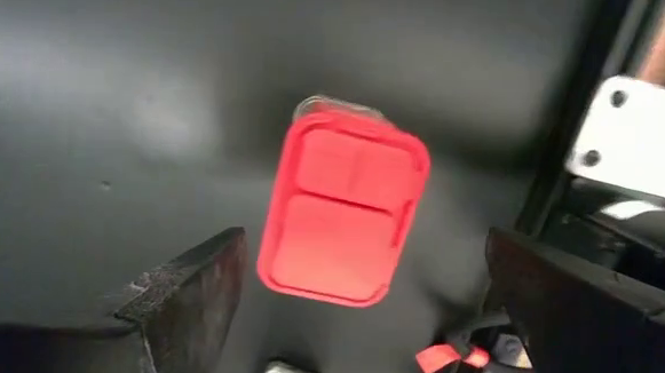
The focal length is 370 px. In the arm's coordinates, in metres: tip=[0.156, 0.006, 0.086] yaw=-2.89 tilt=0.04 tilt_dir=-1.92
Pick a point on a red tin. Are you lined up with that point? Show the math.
Red tin: pixel (342, 206)
Going straight down, the gripper lands at: (370, 225)
Offset right in the picture ≈ -0.008 m
Offset up in the picture ≈ 0.007 m
Picture right, in the arm's axes = (cos(yaw), sin(yaw)) = (cos(-2.89), sin(-2.89)) = (-0.969, -0.249)
Picture up, in the arm's axes = (-sin(yaw), cos(yaw)) = (0.249, -0.969)
Move = offset right × picture right + offset up × picture up = -0.008 × (-0.969, -0.249) + 0.007 × (0.249, -0.969) = (0.009, -0.005) m
New position = tip + move = (0.156, 0.006) + (0.009, -0.005) = (0.165, 0.001) m
Distance to move = √(0.009² + (-0.005)²) = 0.010 m
Lined up (within 0.02 m)? 0.010 < 0.02, so yes
